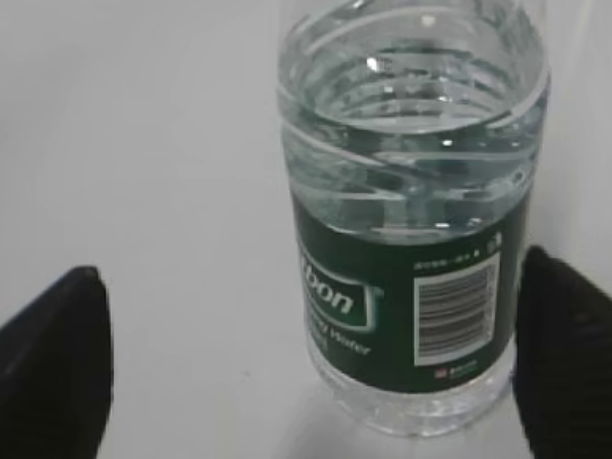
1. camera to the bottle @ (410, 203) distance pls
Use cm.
15.7 centimetres.
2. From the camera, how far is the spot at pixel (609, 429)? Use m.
It's roughly 0.090 metres from the lens.
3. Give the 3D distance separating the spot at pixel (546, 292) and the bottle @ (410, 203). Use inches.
I get 2.1 inches.
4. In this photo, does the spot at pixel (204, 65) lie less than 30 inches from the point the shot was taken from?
yes
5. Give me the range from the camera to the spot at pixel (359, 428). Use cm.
It's about 22.4 centimetres away.
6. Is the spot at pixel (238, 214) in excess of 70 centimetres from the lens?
no
